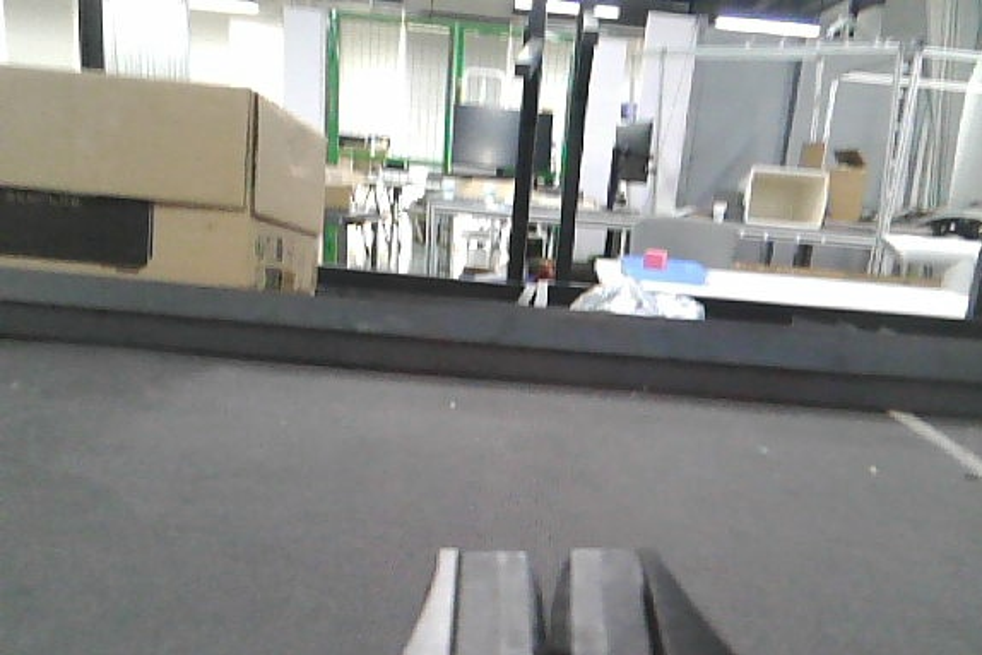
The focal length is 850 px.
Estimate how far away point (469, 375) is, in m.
1.01
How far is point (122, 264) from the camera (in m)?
0.97
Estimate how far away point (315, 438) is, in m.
0.76
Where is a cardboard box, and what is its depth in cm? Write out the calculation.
Location: (134, 178)
Edges: (148, 277), (167, 83)
Apparent size = √((167 - 148)² + (277 - 83)²) = 195 px
Real size ≈ 21.5 cm
Distance = focal length · real size / apparent size = 850 · 21.5 / 195 = 93.7 cm
